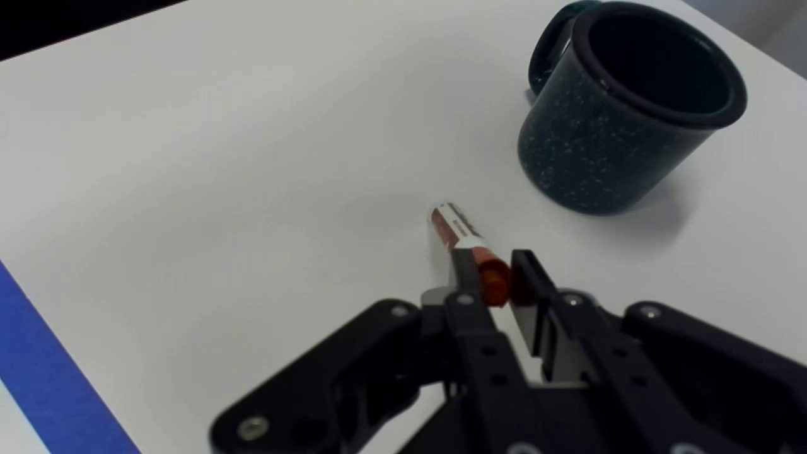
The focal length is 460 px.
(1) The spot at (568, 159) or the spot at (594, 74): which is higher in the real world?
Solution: The one that's higher is the spot at (594, 74).
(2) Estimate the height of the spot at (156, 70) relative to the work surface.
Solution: The spot at (156, 70) is 0.0 cm above the work surface.
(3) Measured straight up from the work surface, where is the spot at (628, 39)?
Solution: Relative to the work surface, the height of the spot at (628, 39) is 7.5 cm.
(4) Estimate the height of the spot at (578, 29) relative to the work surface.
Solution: Relative to the work surface, the height of the spot at (578, 29) is 9.1 cm.
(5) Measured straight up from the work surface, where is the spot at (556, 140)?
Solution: The spot at (556, 140) is 4.2 cm above the work surface.
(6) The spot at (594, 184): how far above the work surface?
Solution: The spot at (594, 184) is 3.2 cm above the work surface.
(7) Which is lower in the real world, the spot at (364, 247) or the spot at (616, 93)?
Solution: Of the spot at (364, 247) and the spot at (616, 93), the spot at (364, 247) is lower.
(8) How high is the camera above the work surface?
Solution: The camera is 23.2 cm above the work surface.
